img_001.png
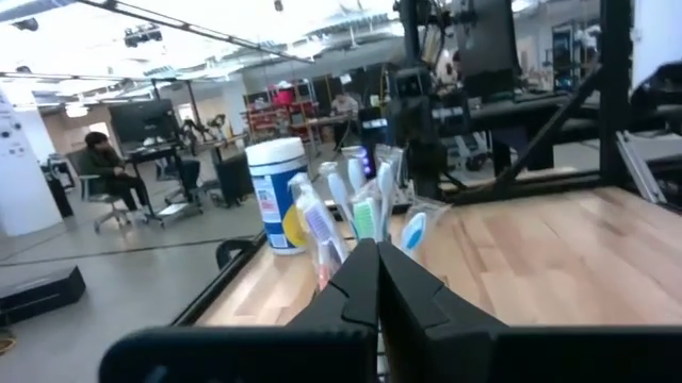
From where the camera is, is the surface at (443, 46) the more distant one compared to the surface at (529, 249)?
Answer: yes
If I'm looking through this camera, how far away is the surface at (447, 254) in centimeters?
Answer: about 39.6 centimeters
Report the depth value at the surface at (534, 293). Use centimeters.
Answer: about 30.6 centimeters
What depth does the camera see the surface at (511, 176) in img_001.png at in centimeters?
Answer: about 51.5 centimeters
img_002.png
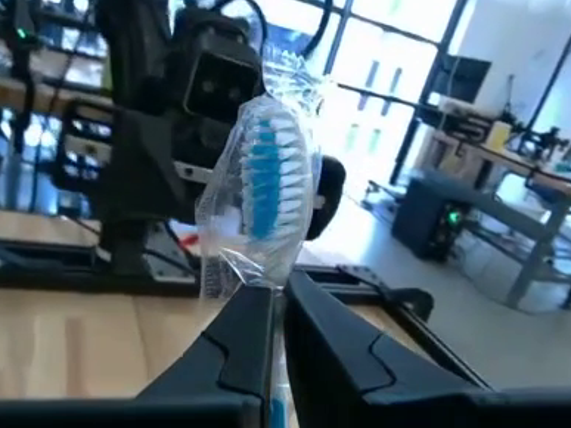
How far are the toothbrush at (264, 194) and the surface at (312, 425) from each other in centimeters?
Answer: about 5.4 centimeters
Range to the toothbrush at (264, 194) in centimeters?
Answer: about 11.7 centimeters
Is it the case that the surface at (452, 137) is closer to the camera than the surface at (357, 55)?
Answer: yes
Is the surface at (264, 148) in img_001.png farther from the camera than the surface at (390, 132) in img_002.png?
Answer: no
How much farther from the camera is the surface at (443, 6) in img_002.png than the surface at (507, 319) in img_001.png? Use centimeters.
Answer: 466.9 centimeters
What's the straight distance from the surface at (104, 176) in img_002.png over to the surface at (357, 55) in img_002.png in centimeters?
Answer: about 492.5 centimeters
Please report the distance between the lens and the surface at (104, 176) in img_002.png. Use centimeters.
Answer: about 29.0 centimeters
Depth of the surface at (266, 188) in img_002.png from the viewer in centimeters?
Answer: about 11.7 centimeters
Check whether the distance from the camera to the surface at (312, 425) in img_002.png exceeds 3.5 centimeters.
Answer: yes
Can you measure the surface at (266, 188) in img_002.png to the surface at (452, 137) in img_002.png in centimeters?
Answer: about 382.0 centimeters
